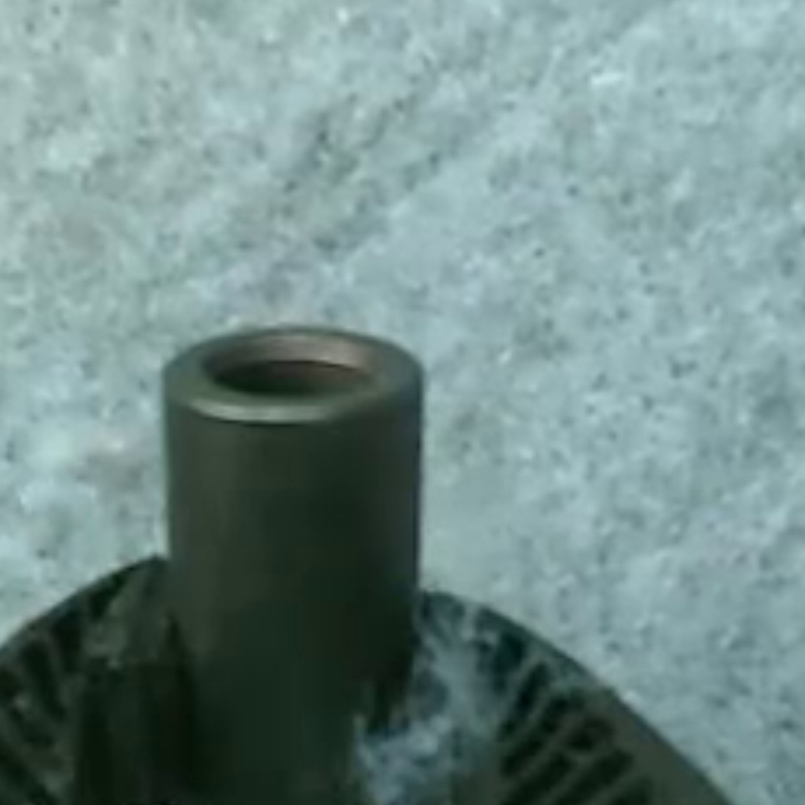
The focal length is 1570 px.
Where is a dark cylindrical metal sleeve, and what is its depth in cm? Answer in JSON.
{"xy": [292, 425], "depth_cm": 10.3}
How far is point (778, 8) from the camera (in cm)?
15.6
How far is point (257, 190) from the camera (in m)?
0.17
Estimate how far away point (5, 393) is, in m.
0.17
